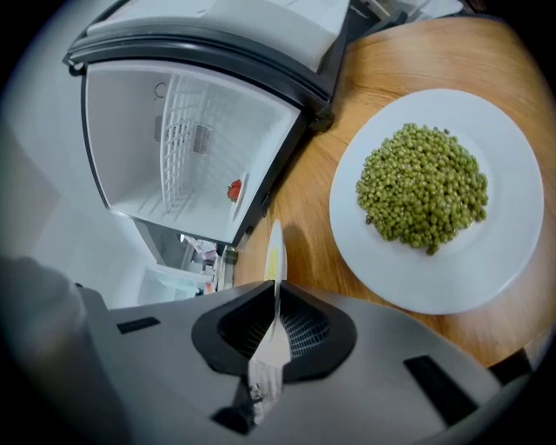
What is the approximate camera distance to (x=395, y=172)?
0.070 metres

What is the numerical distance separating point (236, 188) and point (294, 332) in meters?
0.343

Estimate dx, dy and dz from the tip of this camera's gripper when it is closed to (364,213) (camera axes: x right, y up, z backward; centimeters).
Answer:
(7.6, 5.8, 1.2)

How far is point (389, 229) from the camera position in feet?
0.229

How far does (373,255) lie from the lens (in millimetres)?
78

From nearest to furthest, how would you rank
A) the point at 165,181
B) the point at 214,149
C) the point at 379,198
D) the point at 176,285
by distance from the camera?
the point at 379,198, the point at 165,181, the point at 214,149, the point at 176,285

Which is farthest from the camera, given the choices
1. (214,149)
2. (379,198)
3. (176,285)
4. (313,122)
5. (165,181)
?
(176,285)

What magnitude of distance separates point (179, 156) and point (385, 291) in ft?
1.540

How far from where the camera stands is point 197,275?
9.200 ft

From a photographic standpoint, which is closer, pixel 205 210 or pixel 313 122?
pixel 313 122

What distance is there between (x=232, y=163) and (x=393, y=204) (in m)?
0.455

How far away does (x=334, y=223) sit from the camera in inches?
4.52

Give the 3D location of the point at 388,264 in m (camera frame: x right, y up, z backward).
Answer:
(0.071, -0.029, -0.067)

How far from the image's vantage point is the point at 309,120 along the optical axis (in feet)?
0.561

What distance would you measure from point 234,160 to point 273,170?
0.802ft

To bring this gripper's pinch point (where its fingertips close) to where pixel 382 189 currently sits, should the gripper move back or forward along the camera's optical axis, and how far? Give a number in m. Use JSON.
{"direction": "back", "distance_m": 0.029}

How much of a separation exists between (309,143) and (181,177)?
40.6cm

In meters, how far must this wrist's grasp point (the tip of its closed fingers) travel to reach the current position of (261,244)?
0.188

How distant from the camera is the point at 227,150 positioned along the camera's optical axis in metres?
0.381

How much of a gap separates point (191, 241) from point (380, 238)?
1.481 m

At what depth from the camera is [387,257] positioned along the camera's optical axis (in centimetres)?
7.0

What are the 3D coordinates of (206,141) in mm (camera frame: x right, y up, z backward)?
(-229, 246, -349)

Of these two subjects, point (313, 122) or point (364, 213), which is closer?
point (364, 213)

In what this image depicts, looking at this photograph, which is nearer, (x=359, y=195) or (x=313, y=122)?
(x=359, y=195)

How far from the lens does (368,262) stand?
0.079 meters

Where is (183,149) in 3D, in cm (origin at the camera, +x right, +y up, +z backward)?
(-27.8, 20.2, -30.9)

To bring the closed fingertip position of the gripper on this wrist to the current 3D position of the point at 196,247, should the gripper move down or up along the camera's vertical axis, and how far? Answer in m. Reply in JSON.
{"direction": "down", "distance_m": 0.235}
